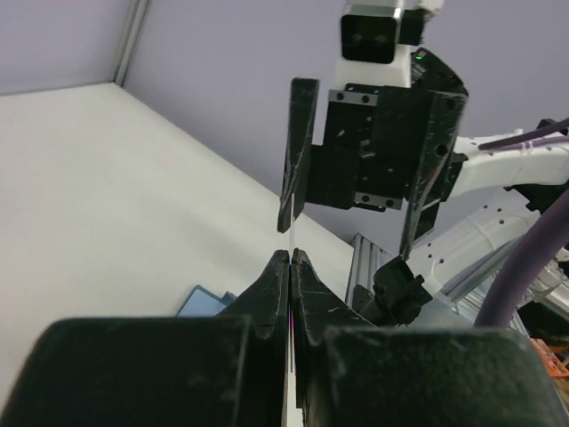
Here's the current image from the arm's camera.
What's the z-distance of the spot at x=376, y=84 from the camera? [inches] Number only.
10.8
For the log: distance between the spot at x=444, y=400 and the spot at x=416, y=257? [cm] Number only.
56.3
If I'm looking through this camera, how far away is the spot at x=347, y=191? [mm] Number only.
288
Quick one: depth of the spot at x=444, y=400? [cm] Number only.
2.9
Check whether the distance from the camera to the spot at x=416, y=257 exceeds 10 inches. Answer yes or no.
Yes.
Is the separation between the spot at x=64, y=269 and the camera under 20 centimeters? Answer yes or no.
No.
